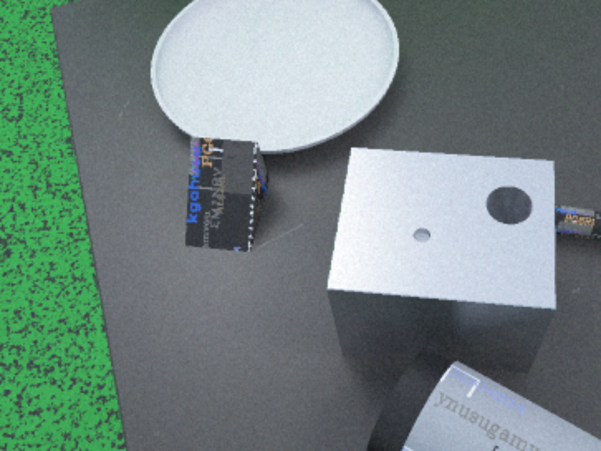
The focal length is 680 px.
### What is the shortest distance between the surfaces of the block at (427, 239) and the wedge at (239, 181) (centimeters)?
6.3

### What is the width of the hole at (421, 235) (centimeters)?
0.8

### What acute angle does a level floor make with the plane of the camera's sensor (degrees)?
33

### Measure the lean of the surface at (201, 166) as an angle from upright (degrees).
54

